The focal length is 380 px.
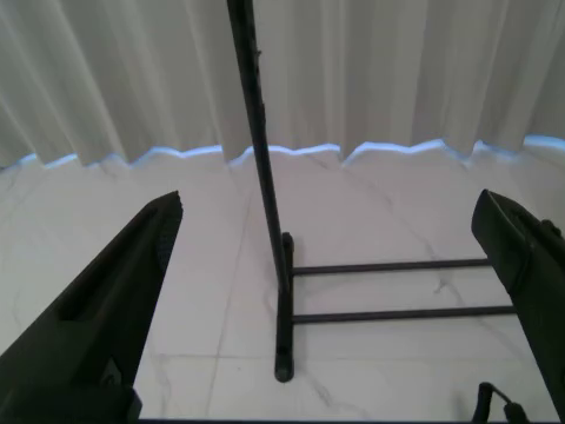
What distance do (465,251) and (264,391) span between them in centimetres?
63.3

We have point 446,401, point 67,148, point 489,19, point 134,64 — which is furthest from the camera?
point 67,148

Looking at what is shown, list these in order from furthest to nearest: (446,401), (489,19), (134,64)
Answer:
(134,64) > (489,19) > (446,401)

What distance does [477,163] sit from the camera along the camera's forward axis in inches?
50.62

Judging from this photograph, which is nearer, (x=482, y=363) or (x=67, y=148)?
(x=482, y=363)

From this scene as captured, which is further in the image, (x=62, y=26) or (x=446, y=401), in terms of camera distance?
(x=62, y=26)

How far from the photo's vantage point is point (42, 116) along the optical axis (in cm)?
135.7

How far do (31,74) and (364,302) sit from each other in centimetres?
126.1

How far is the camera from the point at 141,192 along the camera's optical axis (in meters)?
1.31

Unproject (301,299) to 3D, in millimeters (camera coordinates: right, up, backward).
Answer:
(50, -217, -941)

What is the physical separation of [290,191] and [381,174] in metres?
0.32

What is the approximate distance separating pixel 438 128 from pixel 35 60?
133.8 centimetres

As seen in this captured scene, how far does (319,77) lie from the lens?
1229 millimetres

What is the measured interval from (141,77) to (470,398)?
1.29 meters

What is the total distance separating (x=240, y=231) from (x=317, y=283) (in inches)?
11.59

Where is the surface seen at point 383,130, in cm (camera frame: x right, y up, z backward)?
(36.1, 29.1, -134.3)

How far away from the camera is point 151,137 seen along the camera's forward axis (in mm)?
1442

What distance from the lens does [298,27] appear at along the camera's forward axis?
1125 millimetres

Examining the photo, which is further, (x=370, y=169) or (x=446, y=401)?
(x=370, y=169)

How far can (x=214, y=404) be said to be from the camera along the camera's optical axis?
775 millimetres

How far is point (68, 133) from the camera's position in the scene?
136.5 centimetres

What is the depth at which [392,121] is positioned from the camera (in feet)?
4.32

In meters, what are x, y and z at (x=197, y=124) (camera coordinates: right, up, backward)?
(-0.300, 0.312, -1.369)
